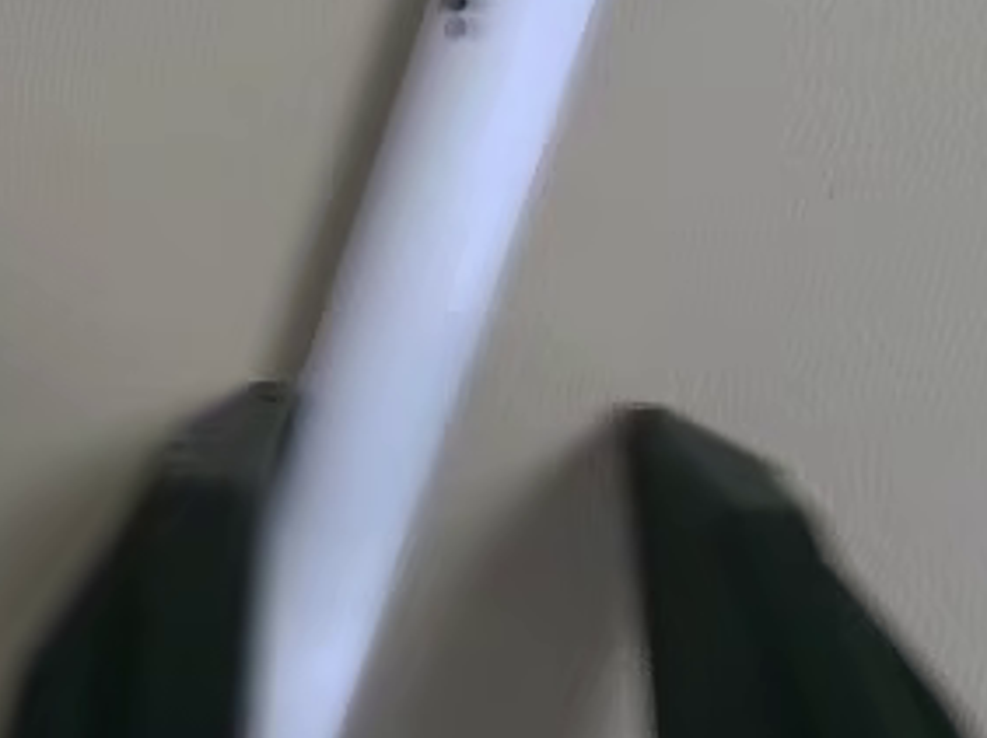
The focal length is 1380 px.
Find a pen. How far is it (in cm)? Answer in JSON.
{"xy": [460, 159], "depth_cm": 12.7}
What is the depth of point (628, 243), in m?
0.135
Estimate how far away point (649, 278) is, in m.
0.135
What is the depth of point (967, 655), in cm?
13.4
